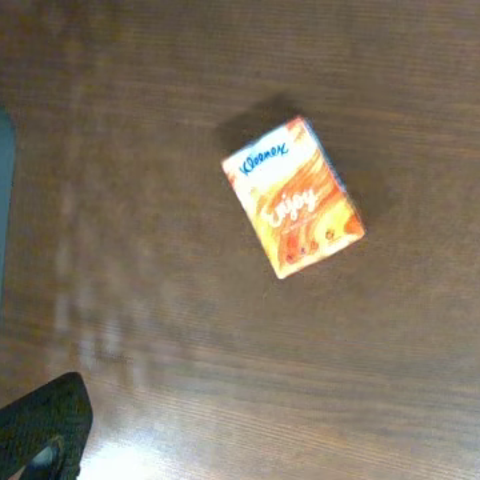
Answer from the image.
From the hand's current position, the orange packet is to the left.
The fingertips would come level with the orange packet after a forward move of 6 inches.
